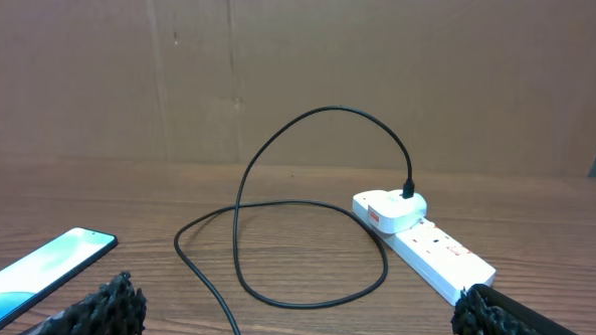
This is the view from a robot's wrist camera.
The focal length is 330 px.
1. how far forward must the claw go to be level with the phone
7.4 inches.
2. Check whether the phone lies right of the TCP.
No.
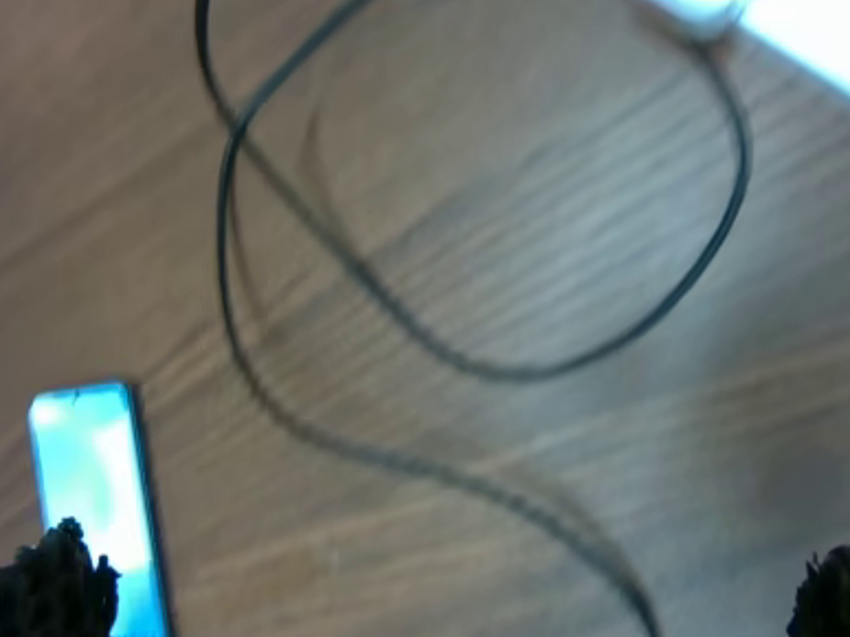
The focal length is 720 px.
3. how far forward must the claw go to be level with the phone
10.2 inches.
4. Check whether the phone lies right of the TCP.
No.
